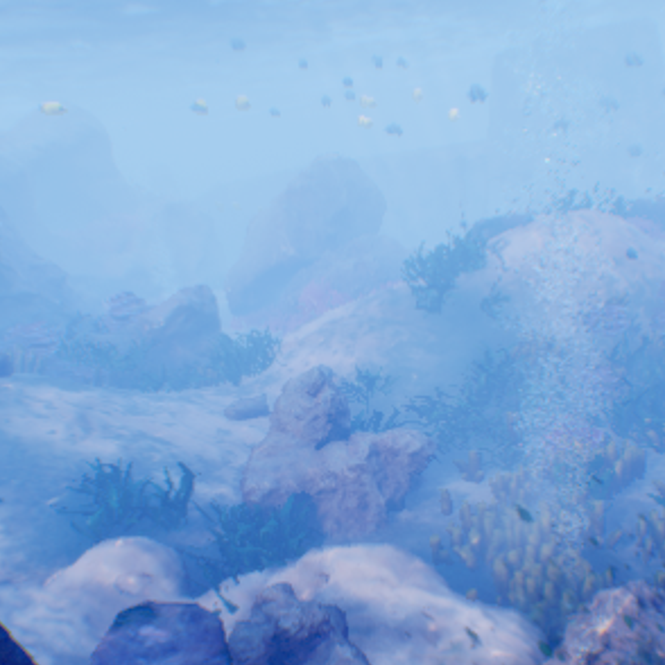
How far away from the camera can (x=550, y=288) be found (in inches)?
734

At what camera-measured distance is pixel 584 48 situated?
44.0 m

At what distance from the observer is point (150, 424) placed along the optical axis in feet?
49.5

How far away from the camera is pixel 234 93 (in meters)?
70.8

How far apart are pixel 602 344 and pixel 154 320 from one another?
1227 centimetres

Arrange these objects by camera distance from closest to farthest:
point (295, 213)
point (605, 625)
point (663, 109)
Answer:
point (605, 625) → point (295, 213) → point (663, 109)

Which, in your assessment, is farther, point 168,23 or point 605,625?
point 168,23

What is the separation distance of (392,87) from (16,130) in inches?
2006

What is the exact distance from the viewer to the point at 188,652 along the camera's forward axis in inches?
229

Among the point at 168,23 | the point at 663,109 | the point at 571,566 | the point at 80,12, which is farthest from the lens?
the point at 663,109

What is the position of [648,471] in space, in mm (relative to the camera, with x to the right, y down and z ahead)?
(5556, 2510, 12467)

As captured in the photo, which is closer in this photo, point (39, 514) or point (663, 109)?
point (39, 514)

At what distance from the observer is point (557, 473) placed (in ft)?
35.2

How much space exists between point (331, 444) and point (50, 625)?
210 inches

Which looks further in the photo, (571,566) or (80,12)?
(80,12)

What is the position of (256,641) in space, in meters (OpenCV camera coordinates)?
(-0.77, 3.16, 6.98)

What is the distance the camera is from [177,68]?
51.2 meters

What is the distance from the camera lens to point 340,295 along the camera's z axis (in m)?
25.5

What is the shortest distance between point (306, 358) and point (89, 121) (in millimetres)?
27597

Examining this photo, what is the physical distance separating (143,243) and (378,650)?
33.0 m

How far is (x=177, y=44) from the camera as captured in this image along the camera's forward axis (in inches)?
1661

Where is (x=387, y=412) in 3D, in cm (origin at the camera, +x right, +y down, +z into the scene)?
(128, 195, 1652)

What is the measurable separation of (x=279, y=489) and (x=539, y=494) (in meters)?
4.36
